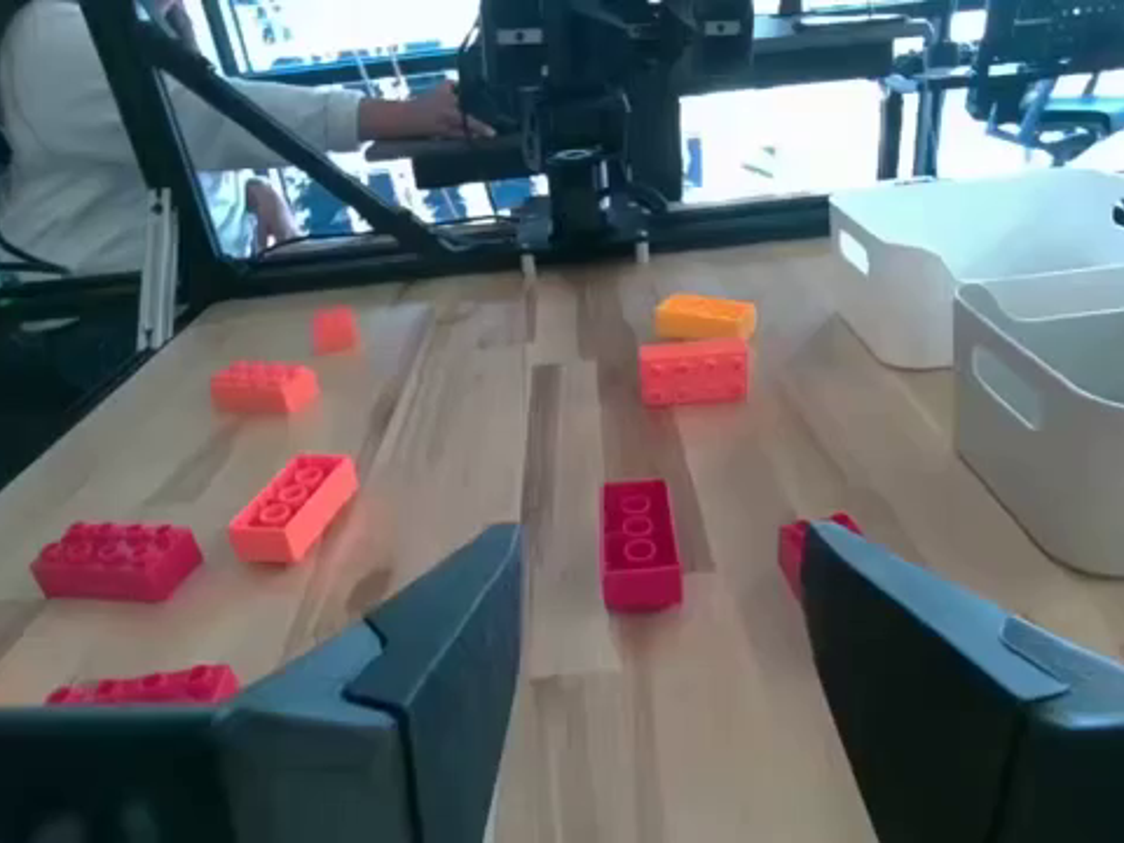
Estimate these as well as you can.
> Would choosing the yellow-orange block located at 691,317 be an error if the request was for whichever of the yellow-orange block located at 691,317 and the red block located at 113,560 is further right in the image?
A: no
B: yes
A
> If the red block located at 113,560 were knocked directly away from the yellow-orange block located at 691,317, would it slide toward the right or left edge of the picture?
A: right
B: left
B
> Treated as a south-up map, would the yellow-orange block located at 691,317 lie to the south of the red block located at 113,560?
A: no
B: yes
B
> Rejecting the object shown higher in the frame, which of the red block located at 113,560 or the yellow-orange block located at 691,317 would be chosen?
A: the red block
B: the yellow-orange block
A
